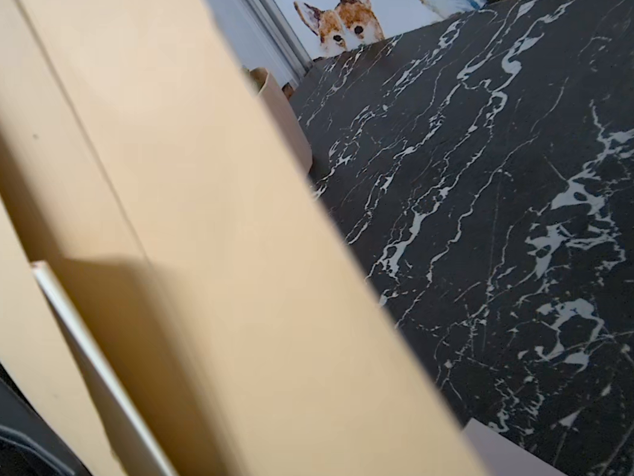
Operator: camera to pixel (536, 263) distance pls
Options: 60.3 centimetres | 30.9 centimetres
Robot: 30.9 centimetres
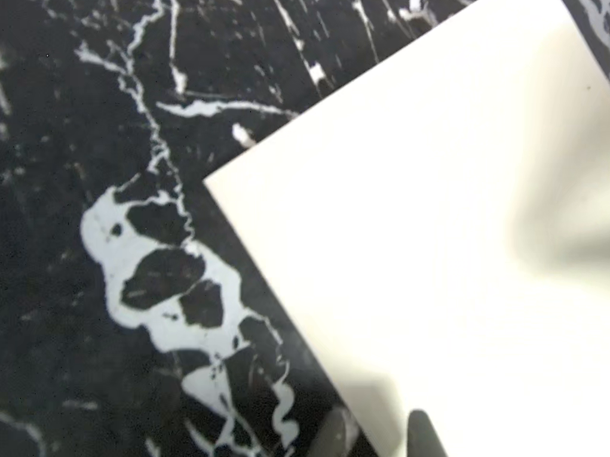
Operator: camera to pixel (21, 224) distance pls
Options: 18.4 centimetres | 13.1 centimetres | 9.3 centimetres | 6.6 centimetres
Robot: 9.3 centimetres
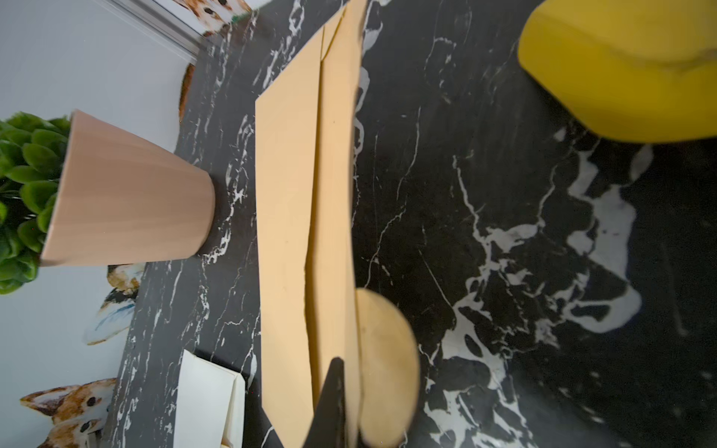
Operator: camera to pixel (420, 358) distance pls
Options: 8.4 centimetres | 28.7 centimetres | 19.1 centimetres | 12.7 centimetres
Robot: 12.7 centimetres
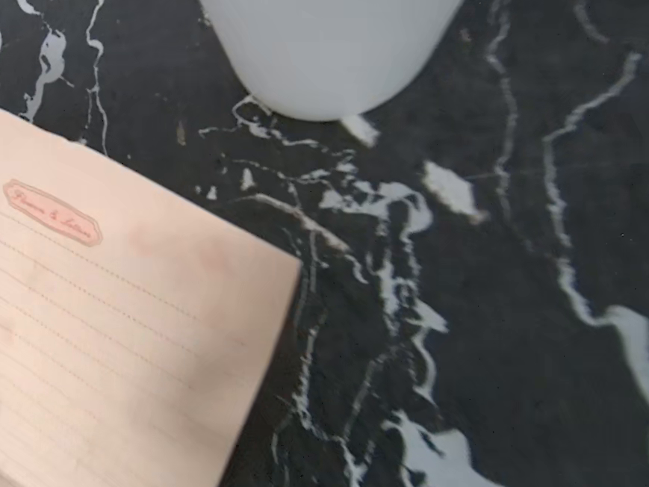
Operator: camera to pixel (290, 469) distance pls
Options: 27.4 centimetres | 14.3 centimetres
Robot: 14.3 centimetres
